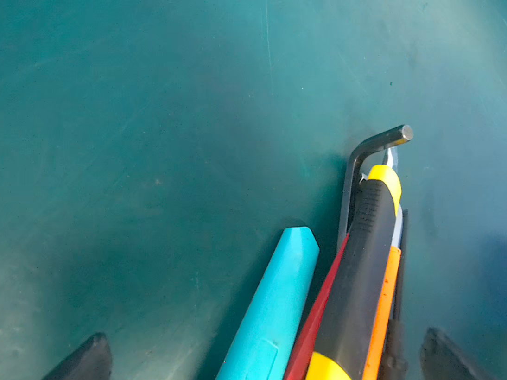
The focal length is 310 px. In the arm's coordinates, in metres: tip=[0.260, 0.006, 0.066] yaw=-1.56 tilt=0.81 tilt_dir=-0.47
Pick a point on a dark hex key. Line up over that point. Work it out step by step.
Dark hex key: pixel (369, 148)
Where the gripper would land: (208, 303)
Error right in the image ≈ 0.088 m
Error up in the image ≈ 0.074 m
Image right, in the arm's axes = (cos(yaw), sin(yaw)) = (cos(-1.56), sin(-1.56)) = (0.011, -1.000)
Image up, in the arm's axes = (-sin(yaw), cos(yaw)) = (1.000, 0.011)
Move = error right × image right + error up × image up = 0.088 × (0.011, -1.000) + 0.074 × (1.000, 0.011) = (0.075, -0.087) m
Target = tip + move = (0.260, 0.006) + (0.075, -0.087) = (0.335, -0.081) m
Length of the move = √(0.075² + (-0.087)²) = 0.115 m
Lined up to begin with (within 0.02 m)? 0.115 ≥ 0.02, so no
